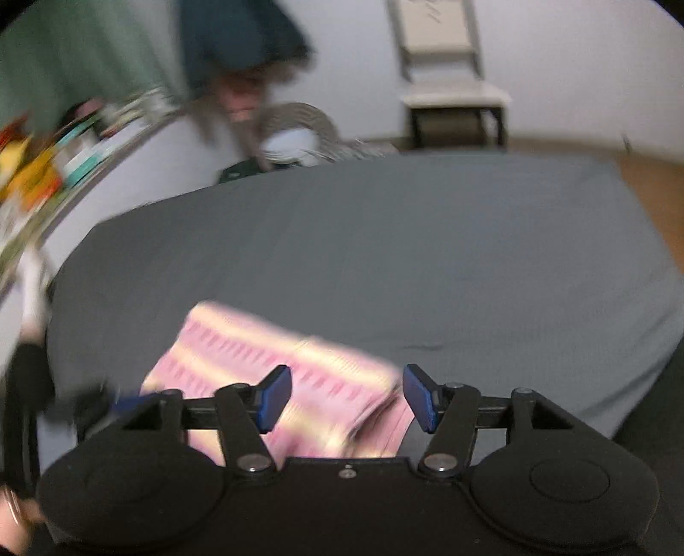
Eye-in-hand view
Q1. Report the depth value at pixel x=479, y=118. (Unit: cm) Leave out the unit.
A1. 132.2

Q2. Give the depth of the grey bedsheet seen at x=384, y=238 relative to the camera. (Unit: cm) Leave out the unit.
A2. 41.5

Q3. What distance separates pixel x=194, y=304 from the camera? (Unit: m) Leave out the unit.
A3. 0.412

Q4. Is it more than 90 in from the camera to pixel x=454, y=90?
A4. nope

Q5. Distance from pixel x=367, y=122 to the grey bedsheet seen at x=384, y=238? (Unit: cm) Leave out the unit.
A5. 138.9

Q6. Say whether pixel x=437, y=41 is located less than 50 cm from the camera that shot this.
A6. nope

